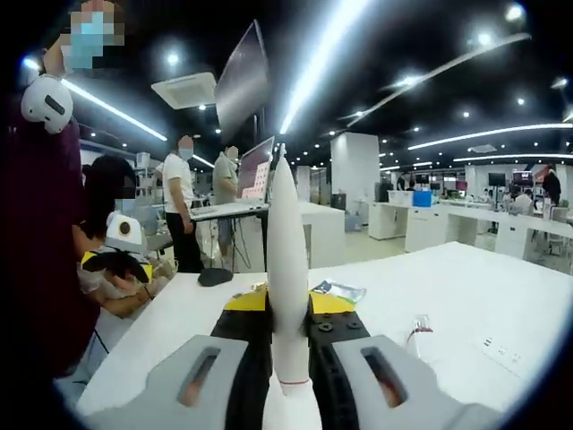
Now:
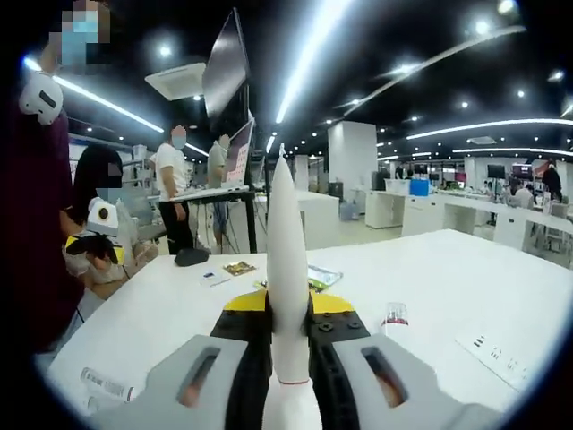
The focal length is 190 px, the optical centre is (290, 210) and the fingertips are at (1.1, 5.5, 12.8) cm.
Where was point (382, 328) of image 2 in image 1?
[410, 336]
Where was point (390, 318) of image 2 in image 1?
[417, 328]
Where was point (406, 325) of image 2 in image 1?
[430, 332]
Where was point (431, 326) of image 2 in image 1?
[447, 332]
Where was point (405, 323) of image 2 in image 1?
[429, 331]
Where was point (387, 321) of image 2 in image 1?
[415, 331]
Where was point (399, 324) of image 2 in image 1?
[424, 332]
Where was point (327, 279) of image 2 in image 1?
[353, 295]
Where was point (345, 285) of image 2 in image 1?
[367, 301]
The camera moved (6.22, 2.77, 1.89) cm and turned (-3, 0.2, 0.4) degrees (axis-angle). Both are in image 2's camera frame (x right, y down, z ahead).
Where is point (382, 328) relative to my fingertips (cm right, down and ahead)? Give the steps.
Same point in image 1: (410, 336)
Lens distortion: too large to triangulate
Depth by eye ≈ 17.5 cm
Right of the camera ≈ 11.1 cm
Down from the camera ≈ 14.2 cm
From the fingertips = (right, down, depth) - fingertips = (11.1, 14.2, 17.5) - (1.1, 5.5, 12.8) = (10.0, 8.7, 4.7) cm
If I closed now, would that point be between the fingertips? no
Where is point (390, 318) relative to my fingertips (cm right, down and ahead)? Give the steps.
Same point in image 1: (417, 328)
Lens distortion: too large to triangulate
Depth by eye ≈ 18.3 cm
Right of the camera ≈ 12.5 cm
Down from the camera ≈ 13.4 cm
From the fingertips = (right, down, depth) - fingertips = (12.5, 13.4, 18.3) - (1.1, 5.5, 12.8) = (11.4, 7.9, 5.5) cm
If I closed now, would that point be between the fingertips? no
